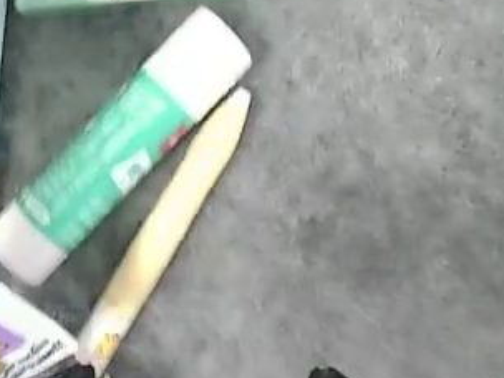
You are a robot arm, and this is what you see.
Planning a pinch grasp on the stationery: how wide is it in mm? about 19 millimetres
What's the z-distance of the stationery from the camera in mm? about 188 millimetres
How much length does the stationery have in mm? about 83 millimetres
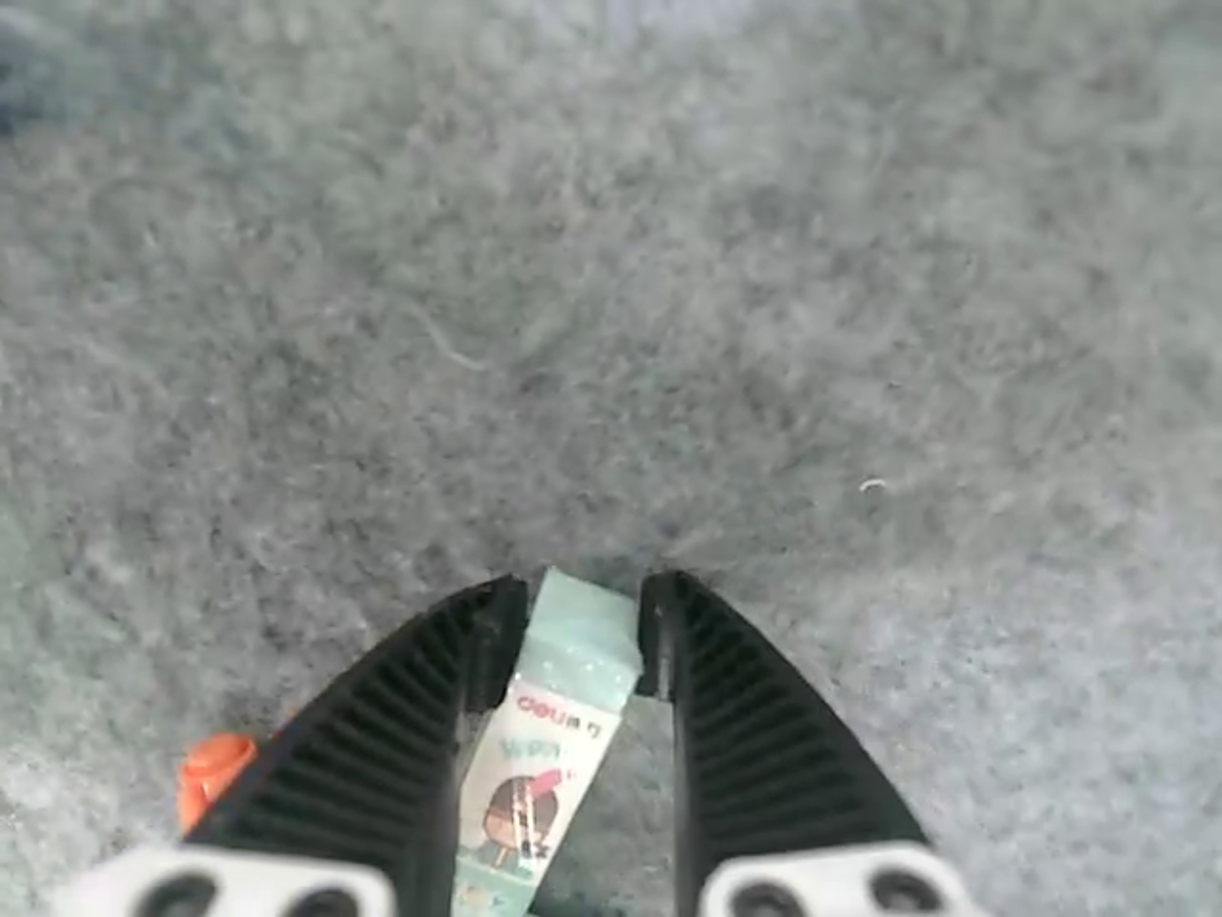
Planning a pinch grasp on the picture label: how wide is it in mm? about 17 millimetres
What's the z-distance of the picture label from the camera in mm? about 121 millimetres
